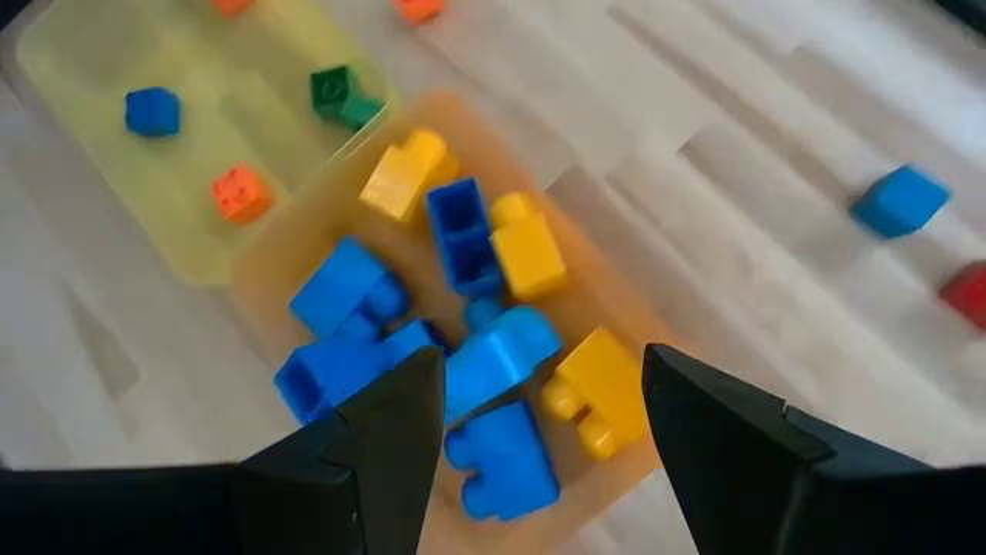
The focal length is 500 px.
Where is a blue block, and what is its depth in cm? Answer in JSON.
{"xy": [897, 201], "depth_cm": 28.8}
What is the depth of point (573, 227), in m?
0.333
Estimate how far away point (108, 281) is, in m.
0.407
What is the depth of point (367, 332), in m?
0.334
